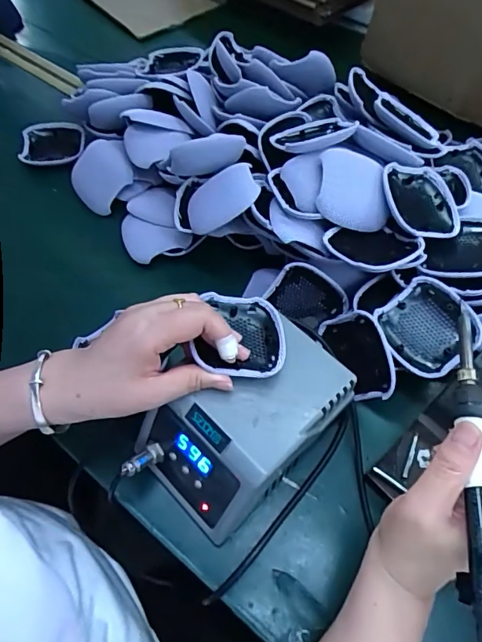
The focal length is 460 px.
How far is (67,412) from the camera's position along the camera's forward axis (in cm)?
33.7

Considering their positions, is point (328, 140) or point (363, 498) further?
point (328, 140)

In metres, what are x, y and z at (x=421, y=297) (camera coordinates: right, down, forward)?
(0.167, -0.022, 0.426)

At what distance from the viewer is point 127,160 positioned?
543 millimetres

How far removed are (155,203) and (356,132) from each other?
23.3 cm

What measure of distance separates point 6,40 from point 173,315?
707 millimetres

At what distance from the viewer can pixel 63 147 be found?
60.9cm

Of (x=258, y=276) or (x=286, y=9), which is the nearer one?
(x=258, y=276)

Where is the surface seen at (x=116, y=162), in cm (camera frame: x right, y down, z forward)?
(-14.9, -19.0, 55.4)

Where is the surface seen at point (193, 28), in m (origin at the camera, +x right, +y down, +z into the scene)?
(-0.083, -0.510, 0.804)

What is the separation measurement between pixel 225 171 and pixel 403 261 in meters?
0.205

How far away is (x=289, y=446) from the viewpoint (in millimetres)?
338

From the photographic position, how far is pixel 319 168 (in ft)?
1.465

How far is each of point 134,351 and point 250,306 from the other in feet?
0.386

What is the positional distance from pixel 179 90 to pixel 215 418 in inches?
16.20

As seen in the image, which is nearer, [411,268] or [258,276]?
[411,268]

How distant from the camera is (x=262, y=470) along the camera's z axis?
12.97 inches

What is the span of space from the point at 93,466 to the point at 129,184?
320 mm

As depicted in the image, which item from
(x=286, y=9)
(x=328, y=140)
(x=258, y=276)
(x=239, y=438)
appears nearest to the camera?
(x=239, y=438)

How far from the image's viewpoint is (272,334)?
384 mm

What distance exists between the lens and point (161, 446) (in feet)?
1.281

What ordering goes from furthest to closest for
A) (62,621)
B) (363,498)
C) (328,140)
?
1. (328,140)
2. (363,498)
3. (62,621)

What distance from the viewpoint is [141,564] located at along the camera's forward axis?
51.6 cm
